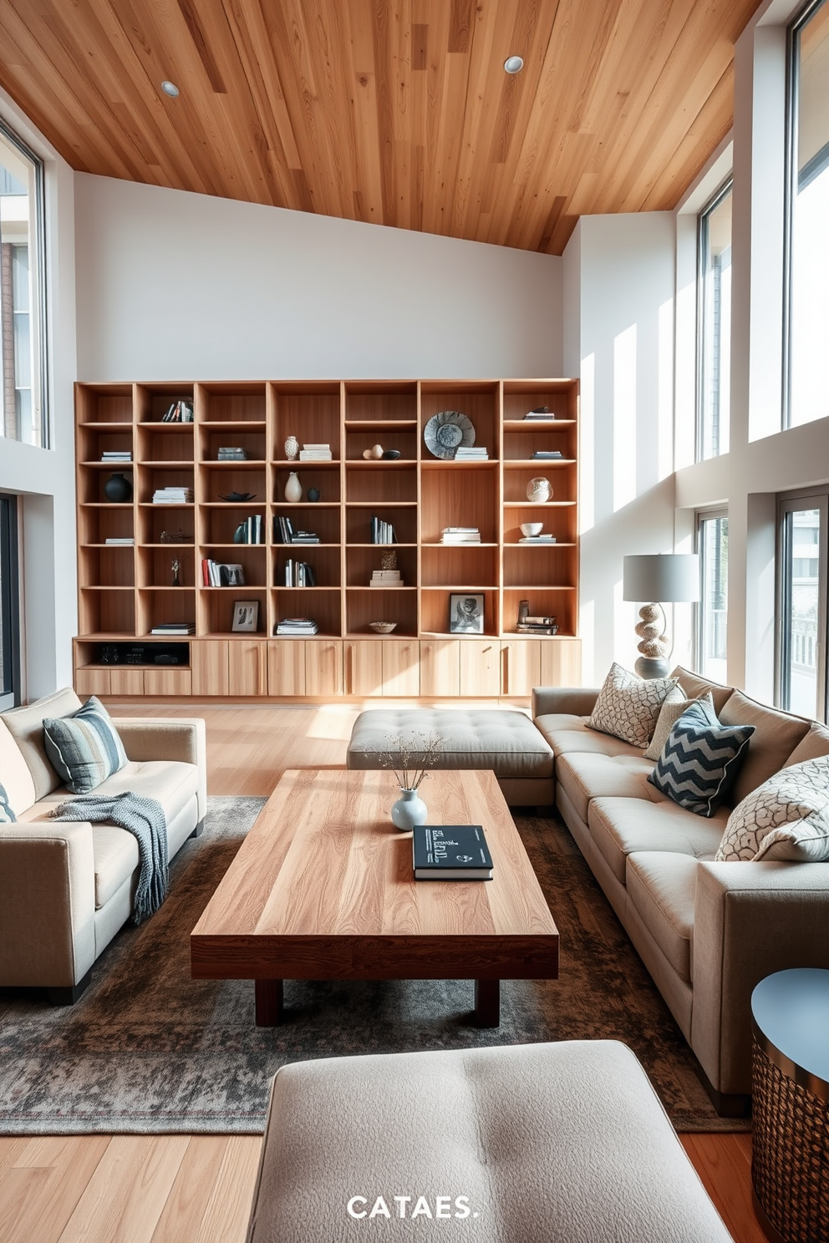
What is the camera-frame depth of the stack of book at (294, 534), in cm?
634.0
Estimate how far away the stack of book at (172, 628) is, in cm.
636.7
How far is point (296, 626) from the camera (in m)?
6.348
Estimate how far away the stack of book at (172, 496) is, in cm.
628.5
